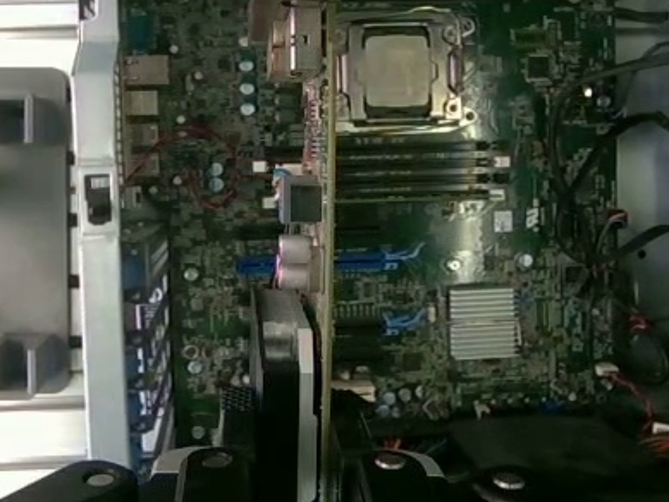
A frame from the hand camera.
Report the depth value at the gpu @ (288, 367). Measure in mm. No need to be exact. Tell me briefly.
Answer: Roughly 137 mm.
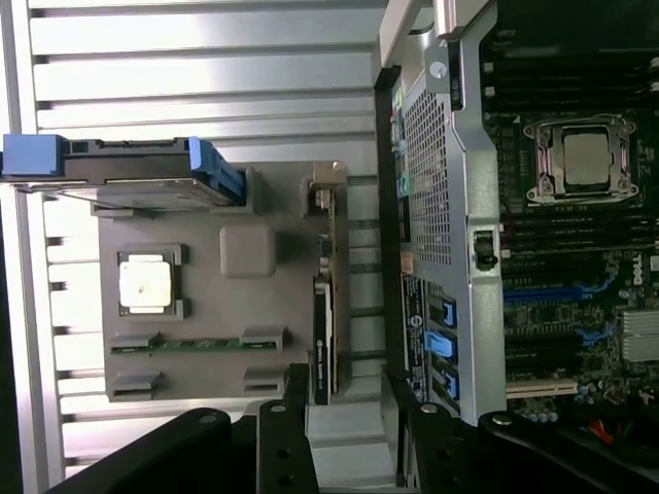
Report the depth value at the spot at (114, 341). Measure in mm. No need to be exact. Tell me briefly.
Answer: Roughly 334 mm.
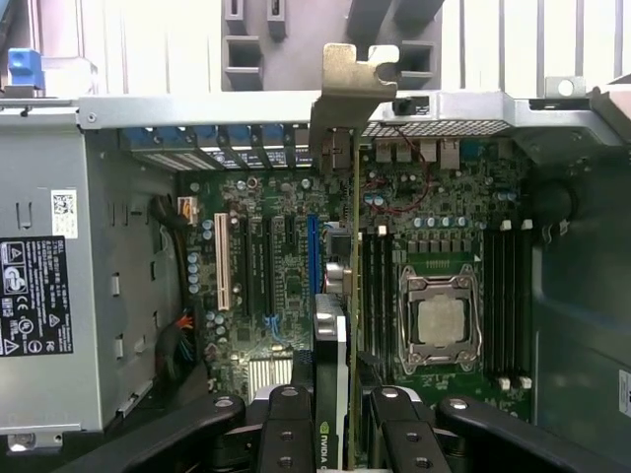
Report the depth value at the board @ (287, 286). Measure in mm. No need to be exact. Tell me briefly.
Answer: Roughly 358 mm.
